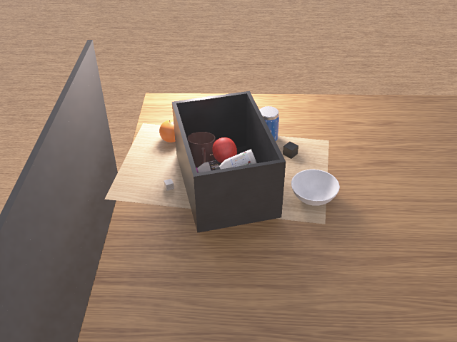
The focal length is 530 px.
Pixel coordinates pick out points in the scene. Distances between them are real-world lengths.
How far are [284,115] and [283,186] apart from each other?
1.845ft

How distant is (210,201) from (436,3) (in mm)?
4118

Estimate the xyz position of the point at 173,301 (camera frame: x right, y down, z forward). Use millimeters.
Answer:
(-144, 340, 1390)

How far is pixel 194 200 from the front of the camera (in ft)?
4.936

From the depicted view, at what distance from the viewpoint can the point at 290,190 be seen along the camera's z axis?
5.611 feet

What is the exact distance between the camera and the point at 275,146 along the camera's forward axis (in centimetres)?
152.9

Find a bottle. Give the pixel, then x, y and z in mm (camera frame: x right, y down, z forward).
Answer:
[238,160], at (29, -29, 1517)

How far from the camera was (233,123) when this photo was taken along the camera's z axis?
1.812 meters

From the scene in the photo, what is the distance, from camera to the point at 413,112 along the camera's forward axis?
6.701 ft

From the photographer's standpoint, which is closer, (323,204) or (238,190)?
(238,190)

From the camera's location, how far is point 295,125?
6.503 ft

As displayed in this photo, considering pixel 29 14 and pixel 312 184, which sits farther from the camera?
pixel 29 14

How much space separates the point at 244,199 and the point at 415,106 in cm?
93.2

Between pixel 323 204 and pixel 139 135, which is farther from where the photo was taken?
pixel 139 135

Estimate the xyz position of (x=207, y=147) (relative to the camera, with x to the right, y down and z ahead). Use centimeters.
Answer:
(-6.8, -7.7, 172.3)

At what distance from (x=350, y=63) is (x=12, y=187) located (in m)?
2.494

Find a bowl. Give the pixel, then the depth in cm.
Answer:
(315, 187), 171.1 cm

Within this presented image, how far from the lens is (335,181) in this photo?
1667mm

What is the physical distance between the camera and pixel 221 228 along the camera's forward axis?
1.586 meters
